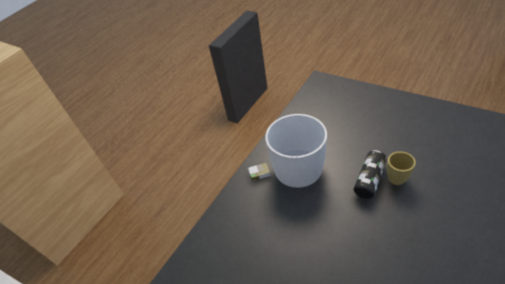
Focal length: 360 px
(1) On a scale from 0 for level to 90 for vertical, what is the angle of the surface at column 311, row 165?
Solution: 87 degrees
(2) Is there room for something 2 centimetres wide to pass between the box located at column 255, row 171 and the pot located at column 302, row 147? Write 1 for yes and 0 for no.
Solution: 0
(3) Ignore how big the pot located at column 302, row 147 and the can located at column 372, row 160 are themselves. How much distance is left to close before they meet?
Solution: 10 centimetres
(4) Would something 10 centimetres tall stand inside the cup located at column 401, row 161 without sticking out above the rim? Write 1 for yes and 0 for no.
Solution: 0
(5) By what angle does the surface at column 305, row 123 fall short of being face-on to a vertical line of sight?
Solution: 89 degrees
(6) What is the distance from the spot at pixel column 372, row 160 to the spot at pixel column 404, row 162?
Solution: 8 centimetres
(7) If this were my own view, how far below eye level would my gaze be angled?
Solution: 46 degrees
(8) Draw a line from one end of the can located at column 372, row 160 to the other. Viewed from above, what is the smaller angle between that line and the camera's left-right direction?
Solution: 63 degrees
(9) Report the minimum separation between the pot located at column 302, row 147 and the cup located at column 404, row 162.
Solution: 16 centimetres
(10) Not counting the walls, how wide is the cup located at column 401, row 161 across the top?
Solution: 6 centimetres
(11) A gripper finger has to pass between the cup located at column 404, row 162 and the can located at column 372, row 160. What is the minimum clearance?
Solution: 1 centimetre
